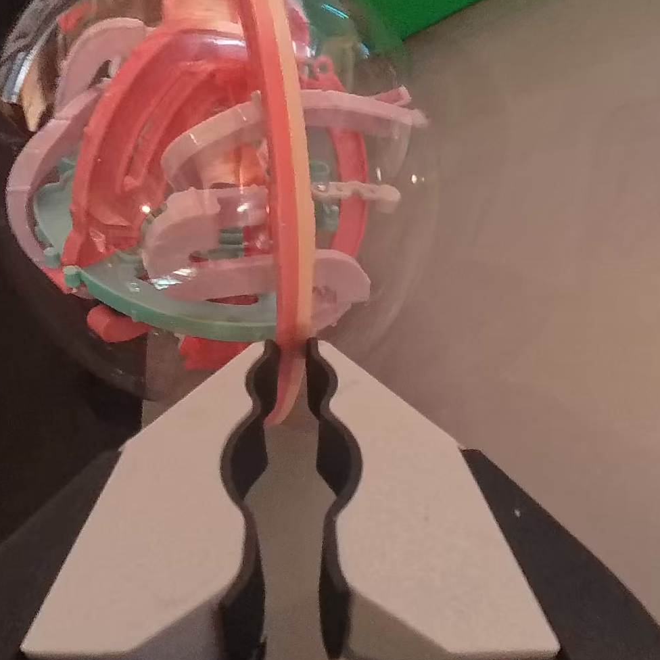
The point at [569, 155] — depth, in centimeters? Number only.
27.9
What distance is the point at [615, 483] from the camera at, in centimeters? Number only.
18.0
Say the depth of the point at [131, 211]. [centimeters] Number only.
13.8
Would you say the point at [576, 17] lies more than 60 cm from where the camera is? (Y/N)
N
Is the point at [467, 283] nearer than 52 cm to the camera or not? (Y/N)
Y
